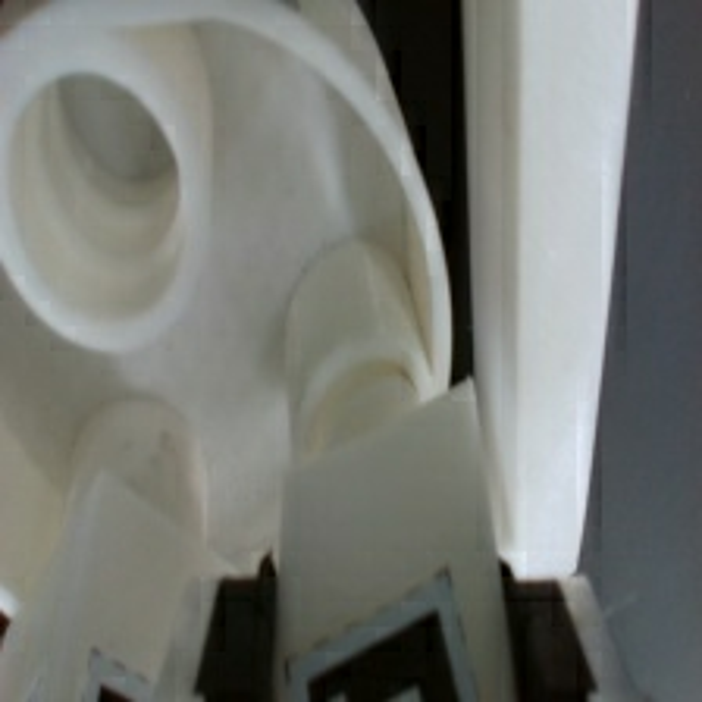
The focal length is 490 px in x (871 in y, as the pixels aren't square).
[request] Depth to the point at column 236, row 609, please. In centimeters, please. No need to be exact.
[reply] 7 centimeters
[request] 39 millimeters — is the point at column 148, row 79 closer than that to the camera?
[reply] no
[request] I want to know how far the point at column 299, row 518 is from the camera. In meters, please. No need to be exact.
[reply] 0.08 meters
